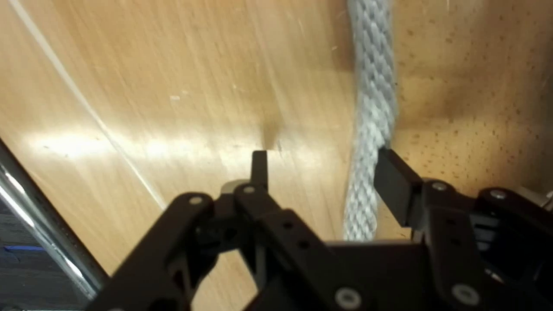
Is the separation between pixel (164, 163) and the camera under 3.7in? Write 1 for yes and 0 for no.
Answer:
0
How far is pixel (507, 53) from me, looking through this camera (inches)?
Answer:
Approx. 5.7in.
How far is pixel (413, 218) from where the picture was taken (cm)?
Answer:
Approx. 13.3cm.
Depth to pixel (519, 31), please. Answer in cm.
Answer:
Approx. 13.9cm.
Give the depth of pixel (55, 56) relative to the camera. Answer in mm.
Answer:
Approx. 156mm.
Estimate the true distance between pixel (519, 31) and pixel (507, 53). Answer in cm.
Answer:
Approx. 1.0cm.
